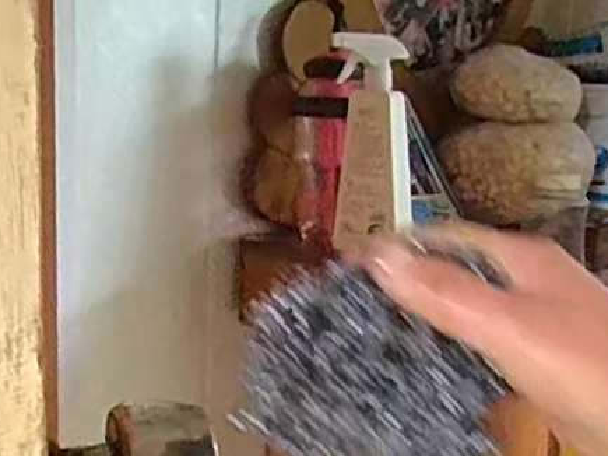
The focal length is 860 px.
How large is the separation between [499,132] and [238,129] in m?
0.397

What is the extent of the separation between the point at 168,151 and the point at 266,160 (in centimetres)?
13.0

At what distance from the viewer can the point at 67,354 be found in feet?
2.964

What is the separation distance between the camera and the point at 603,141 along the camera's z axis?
145.3 centimetres

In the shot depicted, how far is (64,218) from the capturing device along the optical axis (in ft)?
2.936

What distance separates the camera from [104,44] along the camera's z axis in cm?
89.3

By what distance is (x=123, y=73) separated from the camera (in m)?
0.915

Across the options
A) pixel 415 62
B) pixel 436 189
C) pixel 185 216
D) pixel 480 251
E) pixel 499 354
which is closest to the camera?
pixel 499 354

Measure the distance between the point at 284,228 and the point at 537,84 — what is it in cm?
45.8

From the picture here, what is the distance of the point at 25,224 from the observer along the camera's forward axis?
23.2cm

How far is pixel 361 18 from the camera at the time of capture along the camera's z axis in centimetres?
114.4

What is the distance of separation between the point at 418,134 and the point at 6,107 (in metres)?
1.020

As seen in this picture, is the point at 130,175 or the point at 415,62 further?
the point at 415,62

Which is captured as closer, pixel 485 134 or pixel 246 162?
pixel 246 162

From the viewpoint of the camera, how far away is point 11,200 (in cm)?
23.0

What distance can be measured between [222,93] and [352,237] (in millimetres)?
238

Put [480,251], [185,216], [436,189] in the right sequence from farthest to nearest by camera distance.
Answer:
[436,189]
[185,216]
[480,251]

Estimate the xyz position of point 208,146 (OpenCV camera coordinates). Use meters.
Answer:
(-0.114, -0.098, 1.033)

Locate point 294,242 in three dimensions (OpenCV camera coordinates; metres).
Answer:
(-0.012, 0.018, 1.072)

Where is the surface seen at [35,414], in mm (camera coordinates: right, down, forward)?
(-75, 52, 243)

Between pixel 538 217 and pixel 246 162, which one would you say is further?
pixel 538 217

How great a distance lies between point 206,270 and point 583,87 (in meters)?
0.683

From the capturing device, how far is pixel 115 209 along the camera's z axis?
0.936 meters
